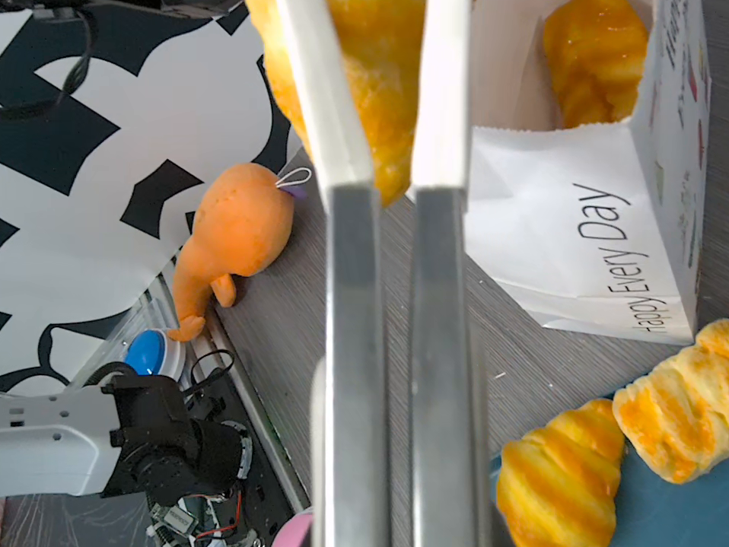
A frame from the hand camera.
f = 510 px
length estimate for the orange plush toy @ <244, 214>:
22.3 centimetres
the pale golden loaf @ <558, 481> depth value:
32.1 centimetres
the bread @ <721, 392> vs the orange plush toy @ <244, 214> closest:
The bread
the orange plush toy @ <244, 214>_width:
8.4 centimetres
